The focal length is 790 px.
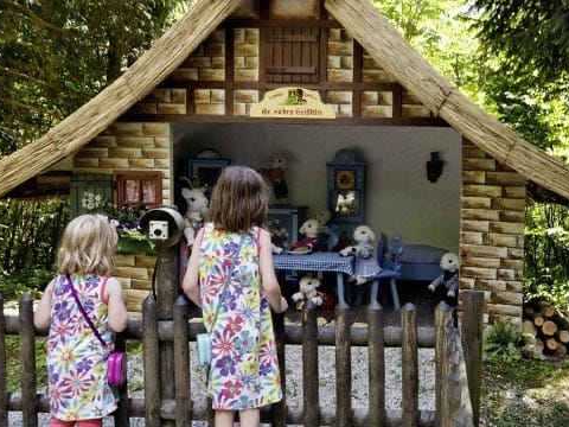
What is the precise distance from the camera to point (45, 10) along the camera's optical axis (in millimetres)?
9894

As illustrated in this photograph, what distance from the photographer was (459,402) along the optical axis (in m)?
3.27

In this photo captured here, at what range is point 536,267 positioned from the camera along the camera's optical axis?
14.1 m

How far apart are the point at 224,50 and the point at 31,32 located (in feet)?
12.8

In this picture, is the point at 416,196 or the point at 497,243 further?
the point at 416,196

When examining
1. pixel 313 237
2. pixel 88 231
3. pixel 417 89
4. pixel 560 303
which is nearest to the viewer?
pixel 88 231

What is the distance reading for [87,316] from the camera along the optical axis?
387 centimetres

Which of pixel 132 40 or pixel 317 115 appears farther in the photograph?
pixel 132 40

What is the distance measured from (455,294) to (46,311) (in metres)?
5.59

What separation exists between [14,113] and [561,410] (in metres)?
7.64

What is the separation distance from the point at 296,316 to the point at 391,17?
8660 mm

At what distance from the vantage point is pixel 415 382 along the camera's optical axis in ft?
13.7

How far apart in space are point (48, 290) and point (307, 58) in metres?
4.22

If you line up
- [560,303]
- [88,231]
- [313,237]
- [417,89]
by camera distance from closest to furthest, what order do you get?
[88,231] → [417,89] → [313,237] → [560,303]

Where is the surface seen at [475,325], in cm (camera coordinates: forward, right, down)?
(401, 96, 56)

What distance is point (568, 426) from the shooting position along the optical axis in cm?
573

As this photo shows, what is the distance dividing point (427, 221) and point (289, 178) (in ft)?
6.37

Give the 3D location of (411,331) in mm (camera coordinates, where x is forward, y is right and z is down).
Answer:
(4142, 661, 612)

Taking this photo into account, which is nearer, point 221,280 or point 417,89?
point 221,280

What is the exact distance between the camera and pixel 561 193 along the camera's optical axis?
6.69 meters

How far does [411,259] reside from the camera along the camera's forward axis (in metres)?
10.3

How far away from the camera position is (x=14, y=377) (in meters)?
6.64

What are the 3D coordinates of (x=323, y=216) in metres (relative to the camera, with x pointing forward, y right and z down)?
(10.27, 0.50, 0.04)
